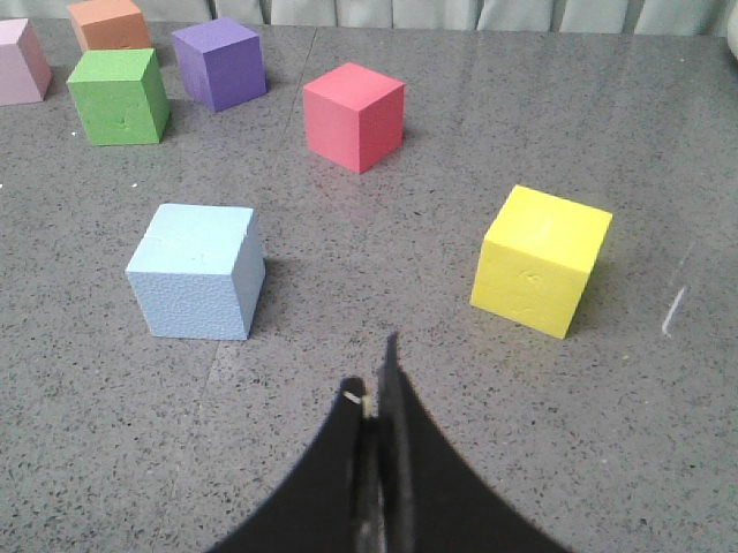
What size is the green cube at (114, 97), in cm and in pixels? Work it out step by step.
Real size ≈ 7.9 cm
Opposite edges: (73, 99), (166, 95)
Apparent size = √((166 − 73)² + (99 − 95)²) = 93 px
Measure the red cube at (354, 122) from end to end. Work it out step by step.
Real size ≈ 9.4 cm
Opposite edges: (354, 63), (354, 169)
Apparent size = 169 − 63 = 106 px
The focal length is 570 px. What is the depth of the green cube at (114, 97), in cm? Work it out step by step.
Depth = focal length × real size ÷ apparent size = 570 × 7.9 ÷ 93 = 48.4 cm
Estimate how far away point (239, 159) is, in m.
0.50
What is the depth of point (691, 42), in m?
0.67
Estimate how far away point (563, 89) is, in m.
0.59
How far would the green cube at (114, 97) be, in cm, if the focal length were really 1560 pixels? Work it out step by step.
Depth = focal length × real size ÷ apparent size = 1560 × 7.9 ÷ 93 = 132.5 cm
